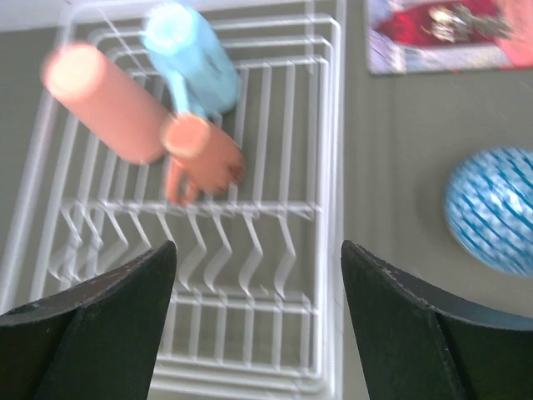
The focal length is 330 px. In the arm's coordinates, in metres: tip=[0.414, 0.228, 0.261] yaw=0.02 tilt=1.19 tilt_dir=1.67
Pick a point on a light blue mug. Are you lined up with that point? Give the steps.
Light blue mug: at (187, 54)
Going straight down, the gripper lands at: (299, 282)
Error right in the picture ≈ -0.094 m
Error up in the picture ≈ 0.211 m
Picture right, in the arm's axes = (cos(yaw), sin(yaw)) = (cos(0.02), sin(0.02)) = (1.000, 0.020)
Picture up, in the arm's axes = (-sin(yaw), cos(yaw)) = (-0.020, 1.000)
Move = error right × picture right + error up × picture up = -0.094 × (1.000, 0.020) + 0.211 × (-0.020, 1.000) = (-0.098, 0.209) m
Goal = tip + move = (0.414, 0.228) + (-0.098, 0.209) = (0.316, 0.437) m
Distance to move = √((-0.098)² + 0.209²) = 0.231 m
Lined up (within 0.02 m)? 0.231 ≥ 0.02, so no
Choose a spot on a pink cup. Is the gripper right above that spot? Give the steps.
Pink cup: at (121, 112)
Going straight down, the gripper lands at: (299, 282)
Error right in the picture ≈ -0.169 m
Error up in the picture ≈ 0.162 m
Picture right, in the arm's axes = (cos(yaw), sin(yaw)) = (cos(0.02), sin(0.02)) = (1.000, 0.020)
Picture up, in the arm's axes = (-sin(yaw), cos(yaw)) = (-0.020, 1.000)
Move = error right × picture right + error up × picture up = -0.169 × (1.000, 0.020) + 0.162 × (-0.020, 1.000) = (-0.172, 0.159) m
Goal = tip + move = (0.414, 0.228) + (-0.172, 0.159) = (0.242, 0.387) m
Distance to move = √((-0.172)² + 0.159²) = 0.234 m
Lined up (within 0.02 m)? 0.234 ≥ 0.02, so no
